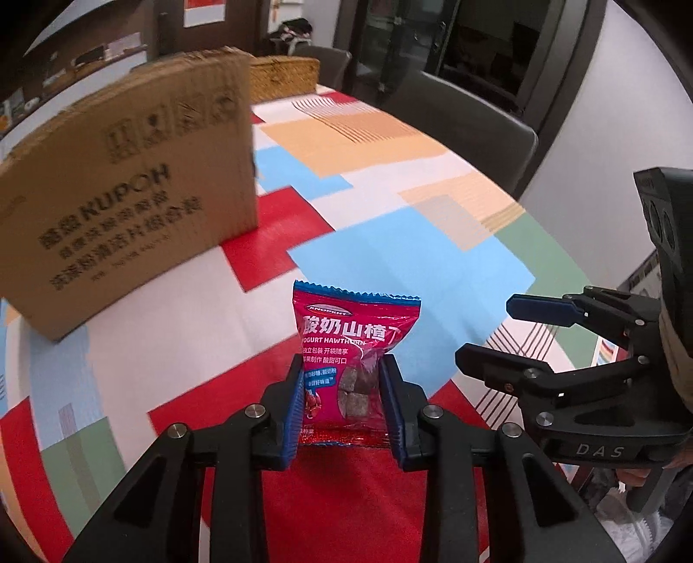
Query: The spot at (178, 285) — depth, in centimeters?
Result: Somewhere near 18.1 cm.
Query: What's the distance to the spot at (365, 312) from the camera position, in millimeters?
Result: Close to 111 mm.
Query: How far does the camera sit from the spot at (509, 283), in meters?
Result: Depth: 0.237 m.
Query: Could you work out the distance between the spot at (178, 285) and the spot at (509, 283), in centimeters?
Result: approx 30.5 cm
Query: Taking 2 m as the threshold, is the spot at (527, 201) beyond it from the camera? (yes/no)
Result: No.
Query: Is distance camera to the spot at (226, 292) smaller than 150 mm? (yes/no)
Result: No.
